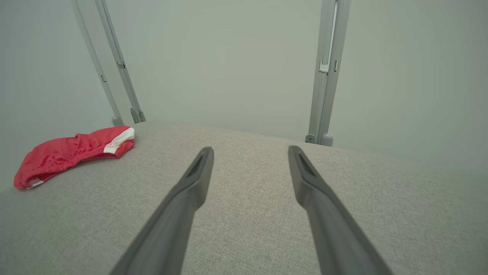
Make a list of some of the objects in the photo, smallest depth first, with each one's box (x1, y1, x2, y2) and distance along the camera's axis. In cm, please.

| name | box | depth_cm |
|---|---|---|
| red cloth | [14, 126, 135, 189] | 40.6 |
| grey metal post | [305, 0, 336, 143] | 54.5 |

